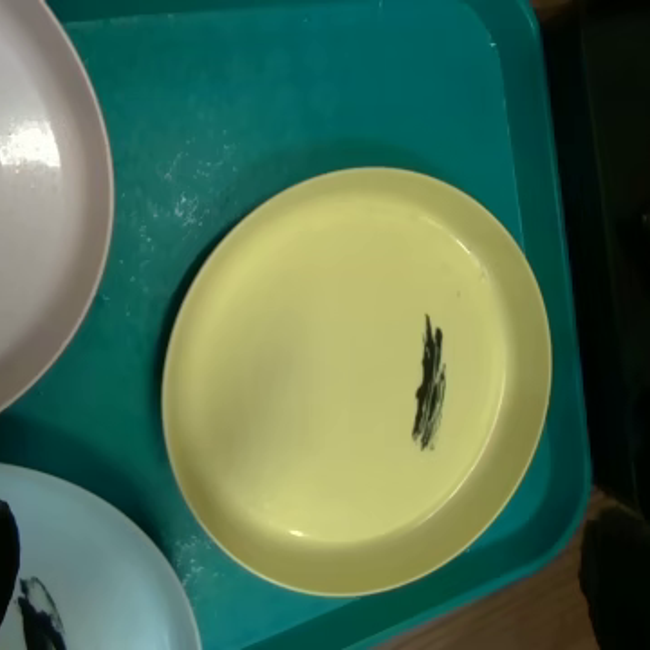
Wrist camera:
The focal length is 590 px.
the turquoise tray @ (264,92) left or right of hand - Left
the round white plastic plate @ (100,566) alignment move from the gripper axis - Left by 7.8 cm, then down by 11.2 cm
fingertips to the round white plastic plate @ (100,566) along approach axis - 9.3 cm
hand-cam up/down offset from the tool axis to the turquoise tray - Up by 5.2 cm
